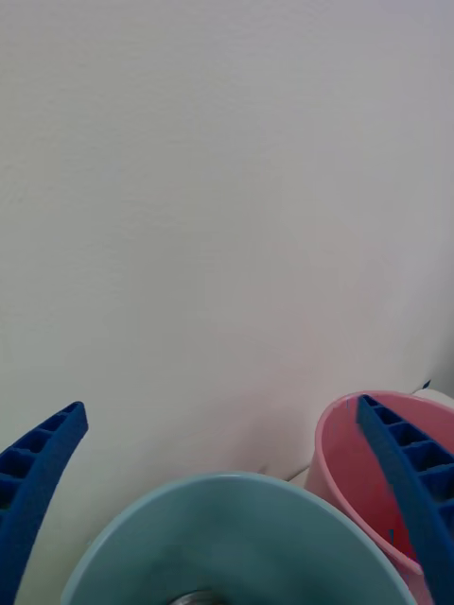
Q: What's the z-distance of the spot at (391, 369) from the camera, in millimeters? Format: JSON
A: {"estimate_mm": 557}
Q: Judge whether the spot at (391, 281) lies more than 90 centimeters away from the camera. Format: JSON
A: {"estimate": false}
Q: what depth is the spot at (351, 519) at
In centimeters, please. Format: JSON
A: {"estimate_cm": 22.7}
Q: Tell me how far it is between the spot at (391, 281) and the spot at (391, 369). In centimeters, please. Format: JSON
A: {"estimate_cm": 17.6}
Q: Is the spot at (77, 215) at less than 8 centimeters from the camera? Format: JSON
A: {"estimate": false}
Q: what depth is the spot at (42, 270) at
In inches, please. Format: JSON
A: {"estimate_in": 7.8}
